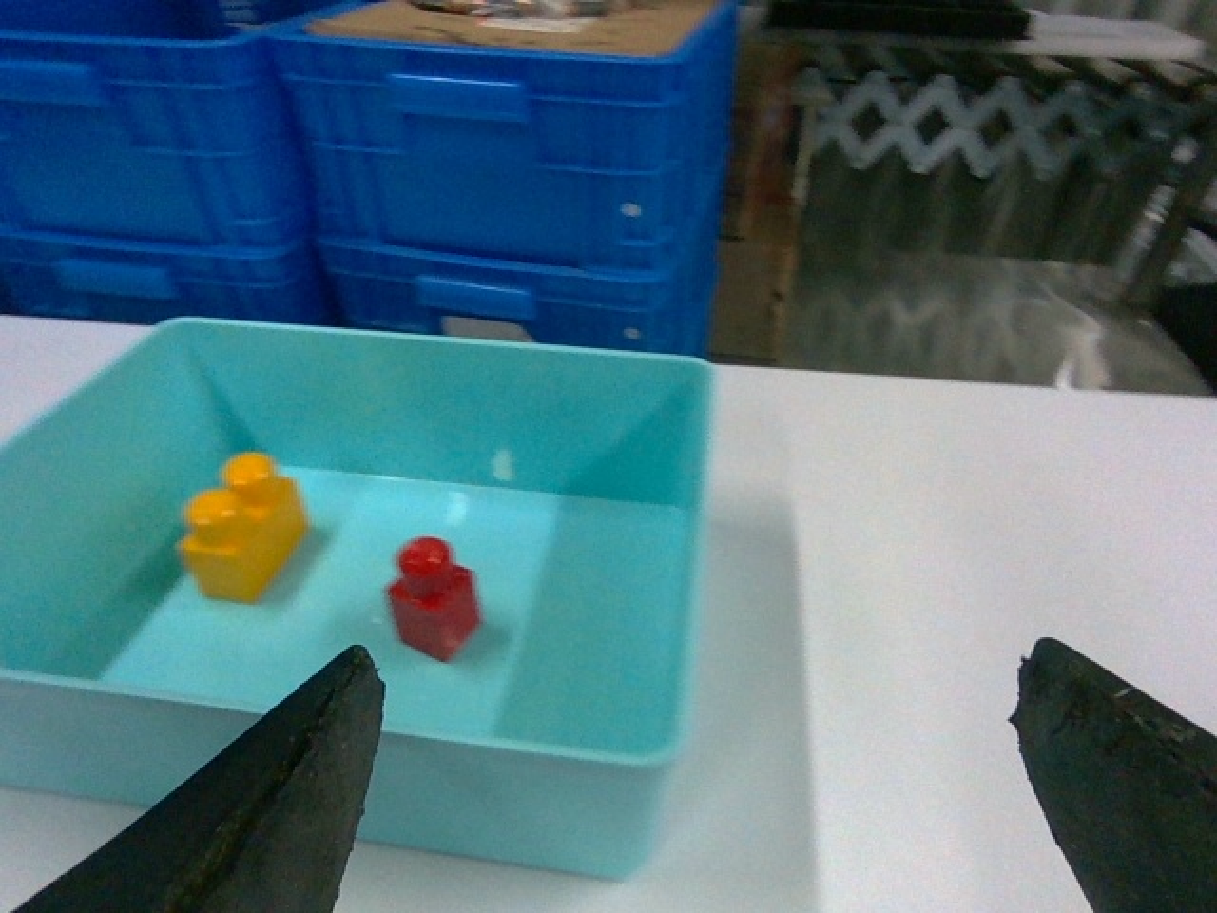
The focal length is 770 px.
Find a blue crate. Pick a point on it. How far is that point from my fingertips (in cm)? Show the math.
Where the fingertips would meet: pixel (686, 649), depth: about 10.1 cm
Blue crate: pixel (535, 156), depth: about 57.2 cm
Forward = object depth - fingertip depth = 57.2 - 10.1 = 47.1 cm
Right of the fingertips: about -7.1 cm
Down from the fingertips: about -26.3 cm
Total distance = sqrt(forward^2 + right^2 + down^2) = sqrt(47.1^2 + (-7.1)^2 + (-26.3)^2) = 54.4 cm
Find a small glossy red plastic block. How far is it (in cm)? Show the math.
Location: (432, 600)
Edge pixels: (397, 632), (463, 567)
Size in the image = sqrt((463 - 397)^2 + (632 - 567)^2) = 93 px
True size: about 4.6 cm
Distance from the camera = focal length * true size / size in the image = 770 * 4.6 / 93 = 38.1 cm
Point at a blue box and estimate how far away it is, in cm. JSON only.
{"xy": [57, 274], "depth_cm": 68.2}
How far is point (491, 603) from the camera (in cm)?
40.0
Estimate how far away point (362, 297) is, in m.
0.688
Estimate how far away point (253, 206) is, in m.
0.616
